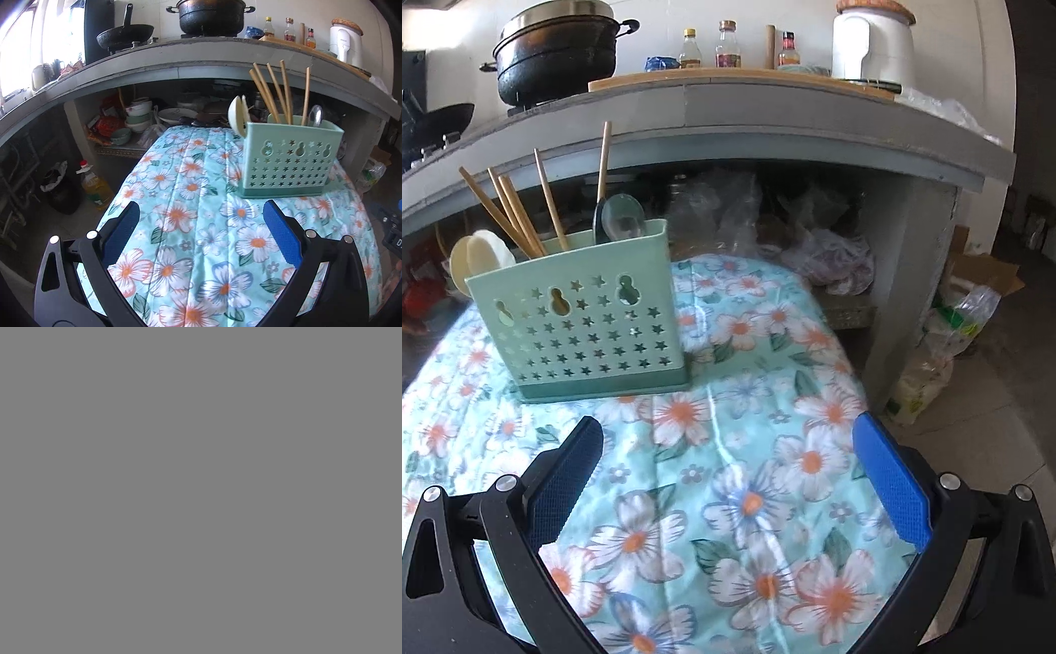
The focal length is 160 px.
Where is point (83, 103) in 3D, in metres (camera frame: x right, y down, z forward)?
(-0.614, -0.289, 0.583)

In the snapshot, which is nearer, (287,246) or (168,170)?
(287,246)

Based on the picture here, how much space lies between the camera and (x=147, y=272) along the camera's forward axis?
15.4cm

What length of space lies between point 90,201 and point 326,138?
1.176 meters

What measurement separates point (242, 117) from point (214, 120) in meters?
0.444

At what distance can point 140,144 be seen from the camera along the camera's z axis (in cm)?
67.4

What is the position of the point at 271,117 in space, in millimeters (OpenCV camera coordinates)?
(123, -75, 245)

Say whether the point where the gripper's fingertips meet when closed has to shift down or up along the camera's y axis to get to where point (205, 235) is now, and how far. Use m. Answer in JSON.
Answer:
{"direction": "down", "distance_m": 0.079}

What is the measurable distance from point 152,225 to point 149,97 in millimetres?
990

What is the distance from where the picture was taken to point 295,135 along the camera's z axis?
0.668 ft

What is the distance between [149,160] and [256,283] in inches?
13.36

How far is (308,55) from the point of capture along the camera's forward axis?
26.1cm

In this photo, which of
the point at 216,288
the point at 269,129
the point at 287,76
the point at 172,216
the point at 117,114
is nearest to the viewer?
the point at 216,288

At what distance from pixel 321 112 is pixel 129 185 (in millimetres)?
399

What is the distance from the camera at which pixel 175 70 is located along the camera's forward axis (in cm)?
40.4

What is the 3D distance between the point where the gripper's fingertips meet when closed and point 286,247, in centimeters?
8.0

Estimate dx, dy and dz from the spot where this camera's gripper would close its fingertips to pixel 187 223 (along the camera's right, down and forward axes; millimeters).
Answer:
(-22, 64, 101)

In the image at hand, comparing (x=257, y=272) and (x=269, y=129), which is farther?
(x=269, y=129)

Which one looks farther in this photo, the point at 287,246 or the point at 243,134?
the point at 243,134

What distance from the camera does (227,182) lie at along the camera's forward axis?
1.002ft

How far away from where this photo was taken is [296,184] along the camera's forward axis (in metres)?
0.251

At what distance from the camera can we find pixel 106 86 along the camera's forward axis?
0.455m

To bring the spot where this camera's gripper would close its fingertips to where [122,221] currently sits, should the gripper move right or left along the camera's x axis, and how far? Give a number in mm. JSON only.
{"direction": "left", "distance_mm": 49}

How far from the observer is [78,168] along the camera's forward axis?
65.1 centimetres

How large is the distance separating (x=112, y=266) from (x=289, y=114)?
34.8 cm

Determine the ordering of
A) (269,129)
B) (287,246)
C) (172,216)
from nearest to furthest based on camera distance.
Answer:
1. (287,246)
2. (269,129)
3. (172,216)

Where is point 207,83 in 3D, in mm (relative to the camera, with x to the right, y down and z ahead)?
(29, -425, 784)
